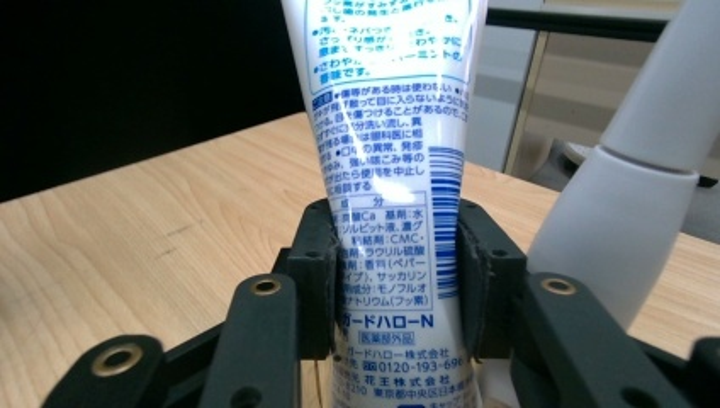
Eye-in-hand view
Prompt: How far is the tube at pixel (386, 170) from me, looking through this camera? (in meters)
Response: Close to 0.084 meters.

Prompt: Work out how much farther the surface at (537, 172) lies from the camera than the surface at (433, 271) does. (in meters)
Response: That's about 1.656 meters.

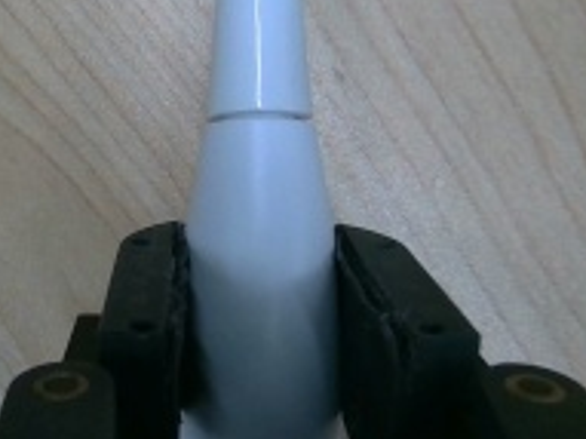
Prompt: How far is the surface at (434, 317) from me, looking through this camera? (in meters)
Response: Close to 0.075 meters.

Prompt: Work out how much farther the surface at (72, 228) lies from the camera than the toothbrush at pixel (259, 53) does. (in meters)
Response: That's about 0.022 meters.

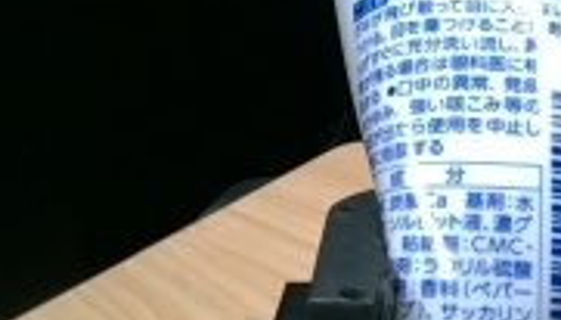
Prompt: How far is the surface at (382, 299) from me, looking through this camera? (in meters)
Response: Close to 0.077 meters.

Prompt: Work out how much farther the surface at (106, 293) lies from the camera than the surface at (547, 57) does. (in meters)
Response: That's about 0.355 meters.

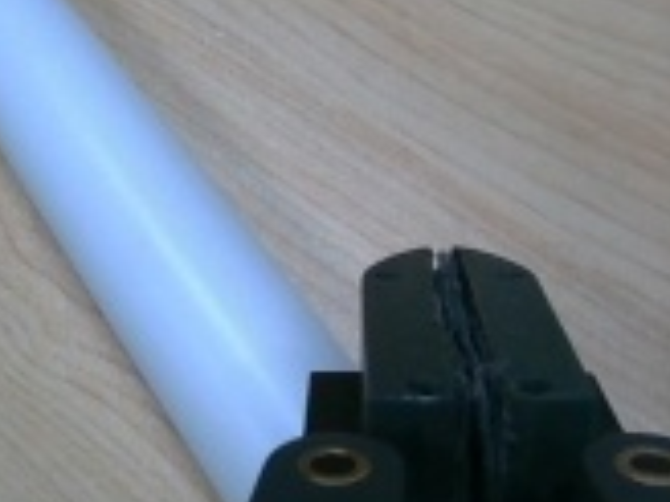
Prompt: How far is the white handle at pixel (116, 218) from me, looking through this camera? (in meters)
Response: Close to 0.140 meters.

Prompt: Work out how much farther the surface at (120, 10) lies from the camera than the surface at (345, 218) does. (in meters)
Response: That's about 0.027 meters.

